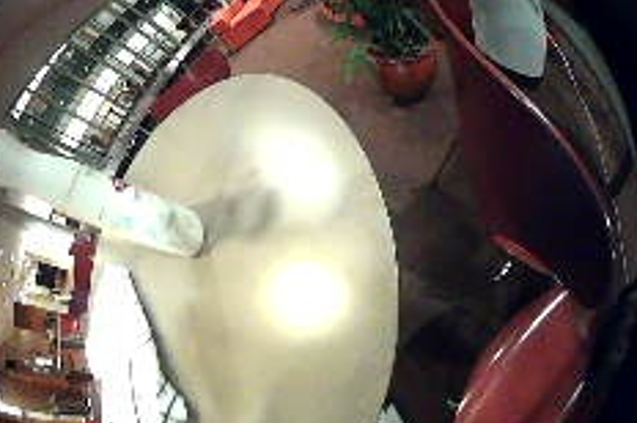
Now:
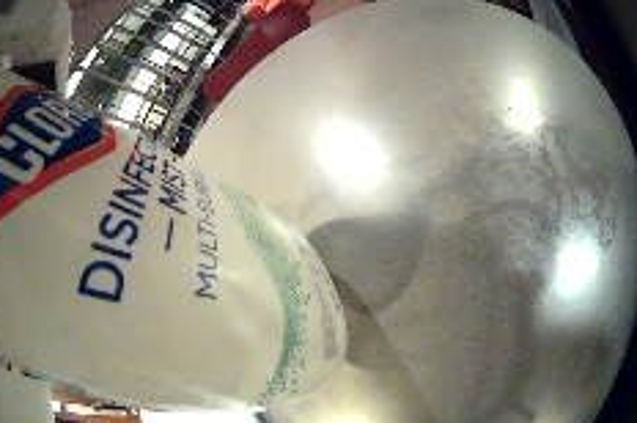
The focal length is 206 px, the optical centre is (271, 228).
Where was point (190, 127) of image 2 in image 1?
[146, 131]
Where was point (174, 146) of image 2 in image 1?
[130, 147]
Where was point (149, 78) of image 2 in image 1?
[111, 77]
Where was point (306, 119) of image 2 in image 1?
[174, 157]
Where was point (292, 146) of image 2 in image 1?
[167, 171]
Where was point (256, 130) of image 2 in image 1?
[160, 158]
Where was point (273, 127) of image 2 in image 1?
[165, 159]
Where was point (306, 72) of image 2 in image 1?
[185, 127]
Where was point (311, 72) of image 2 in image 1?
[186, 128]
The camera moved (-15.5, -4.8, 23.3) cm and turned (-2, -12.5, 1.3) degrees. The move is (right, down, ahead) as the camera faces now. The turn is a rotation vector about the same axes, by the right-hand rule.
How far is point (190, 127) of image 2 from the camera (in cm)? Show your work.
Same point in image 1: (146, 131)
Lens distortion: too large to triangulate
Estimated depth ≈ 397.2 cm
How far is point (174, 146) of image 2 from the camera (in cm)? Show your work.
Same point in image 1: (130, 147)
Lens distortion: too large to triangulate
Estimated depth ≈ 390.9 cm
